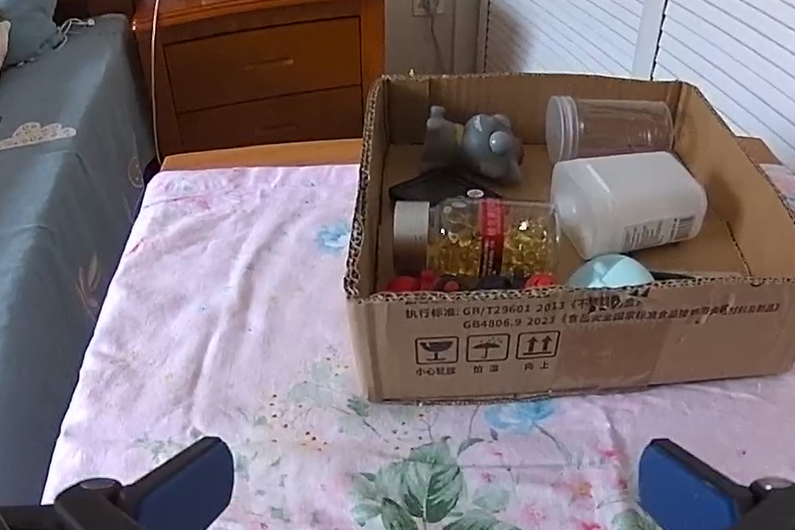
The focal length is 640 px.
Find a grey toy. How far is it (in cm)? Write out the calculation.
Location: (483, 146)
Endpoints: (424, 137), (523, 151)
Size in the image = sqrt((523 - 424)**2 + (151 - 137)**2) = 100 px
Actual size ~ 6.9 cm
Depth = focal length * actual size / size in the image = 640 * 6.9 / 100 = 44.2 cm
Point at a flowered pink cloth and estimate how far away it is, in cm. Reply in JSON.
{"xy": [493, 508], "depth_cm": 28.6}
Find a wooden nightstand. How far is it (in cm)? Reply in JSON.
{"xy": [265, 58], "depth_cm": 110.3}
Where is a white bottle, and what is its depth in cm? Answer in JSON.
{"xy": [630, 200], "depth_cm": 36.4}
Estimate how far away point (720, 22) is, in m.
0.684
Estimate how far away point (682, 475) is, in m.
0.117
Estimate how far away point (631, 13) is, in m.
0.893
